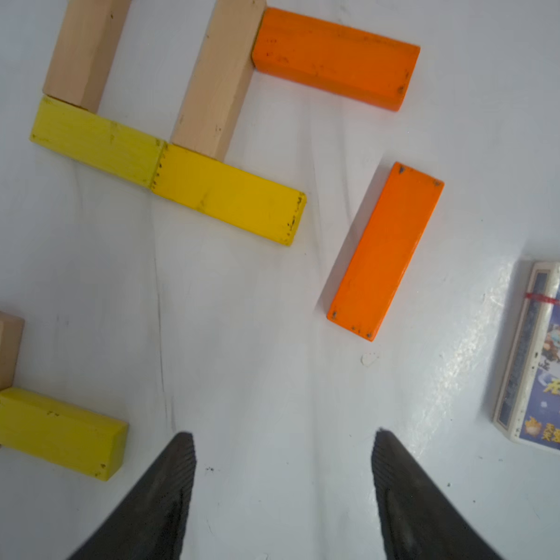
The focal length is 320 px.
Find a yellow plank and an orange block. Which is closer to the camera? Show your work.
Yellow plank: at (76, 438), depth: about 19.6 cm
Orange block: at (399, 218), depth: about 16.9 cm
Comparison: 16.9 < 19.6
Closer: orange block
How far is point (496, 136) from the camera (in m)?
0.18
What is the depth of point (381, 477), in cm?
8.8
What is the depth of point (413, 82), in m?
0.18
